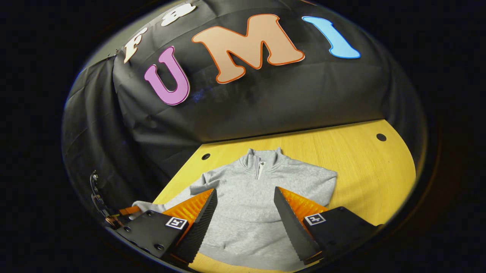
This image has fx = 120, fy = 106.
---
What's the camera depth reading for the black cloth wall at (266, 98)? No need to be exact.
45 centimeters
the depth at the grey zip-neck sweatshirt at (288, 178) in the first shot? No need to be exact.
32 centimeters
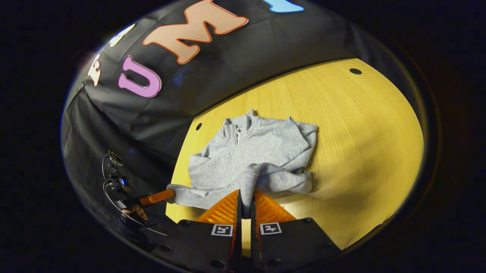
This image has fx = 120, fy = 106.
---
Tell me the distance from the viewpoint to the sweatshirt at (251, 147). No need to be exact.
32 centimeters
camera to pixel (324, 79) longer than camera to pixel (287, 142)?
yes
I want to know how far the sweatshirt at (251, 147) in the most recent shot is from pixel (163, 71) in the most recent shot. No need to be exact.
48 centimeters
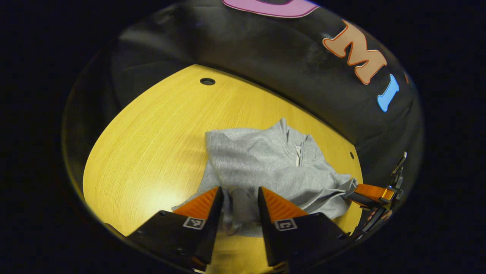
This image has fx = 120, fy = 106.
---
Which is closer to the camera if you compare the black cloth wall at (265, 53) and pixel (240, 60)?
the black cloth wall at (265, 53)
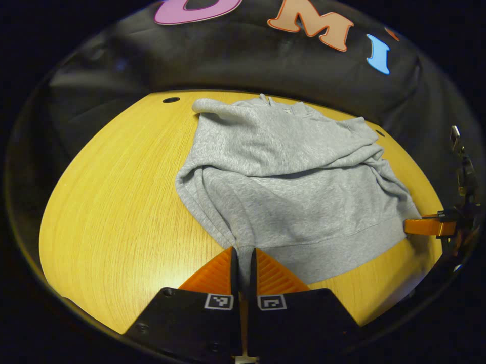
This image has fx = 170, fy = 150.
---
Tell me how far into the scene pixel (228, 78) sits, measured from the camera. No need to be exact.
44 centimeters
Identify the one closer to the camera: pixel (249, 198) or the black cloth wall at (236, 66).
pixel (249, 198)
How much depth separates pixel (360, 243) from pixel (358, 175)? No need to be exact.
8 centimeters
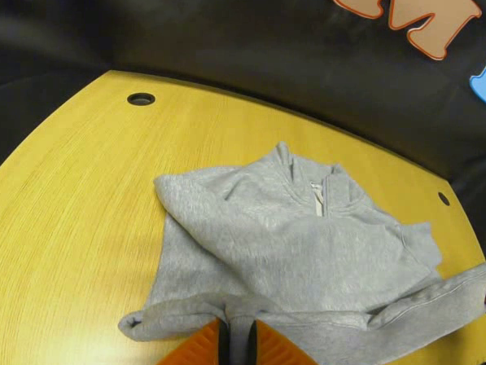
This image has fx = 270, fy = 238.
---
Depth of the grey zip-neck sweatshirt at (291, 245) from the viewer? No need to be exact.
28 centimeters
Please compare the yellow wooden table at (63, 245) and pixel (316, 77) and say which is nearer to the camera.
the yellow wooden table at (63, 245)
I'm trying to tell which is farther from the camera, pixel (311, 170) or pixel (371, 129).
pixel (371, 129)
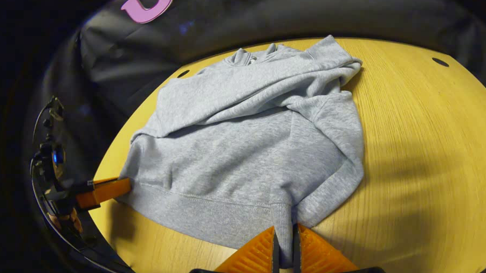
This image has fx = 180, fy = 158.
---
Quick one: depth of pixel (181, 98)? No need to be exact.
29 centimeters
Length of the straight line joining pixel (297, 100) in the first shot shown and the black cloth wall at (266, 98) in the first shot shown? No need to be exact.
13 centimeters
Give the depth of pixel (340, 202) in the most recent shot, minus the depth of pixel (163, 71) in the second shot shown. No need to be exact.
-23 centimeters
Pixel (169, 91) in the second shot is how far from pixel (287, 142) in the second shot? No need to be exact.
53 centimeters
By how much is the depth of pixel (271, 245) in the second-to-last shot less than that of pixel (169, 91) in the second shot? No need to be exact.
18 centimeters
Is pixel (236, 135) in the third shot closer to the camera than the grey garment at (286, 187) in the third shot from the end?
no
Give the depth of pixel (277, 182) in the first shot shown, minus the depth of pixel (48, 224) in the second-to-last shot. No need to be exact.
9 centimeters
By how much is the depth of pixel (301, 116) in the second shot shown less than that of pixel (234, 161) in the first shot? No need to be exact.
17 centimeters
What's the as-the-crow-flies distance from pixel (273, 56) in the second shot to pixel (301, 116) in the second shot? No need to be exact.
26 centimeters
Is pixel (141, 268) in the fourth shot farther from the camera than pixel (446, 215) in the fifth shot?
no
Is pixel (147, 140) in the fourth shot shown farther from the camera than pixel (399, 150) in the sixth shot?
yes
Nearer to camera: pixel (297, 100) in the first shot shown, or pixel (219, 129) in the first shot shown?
pixel (297, 100) in the first shot shown
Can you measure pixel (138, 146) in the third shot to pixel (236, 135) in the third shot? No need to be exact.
21 centimeters
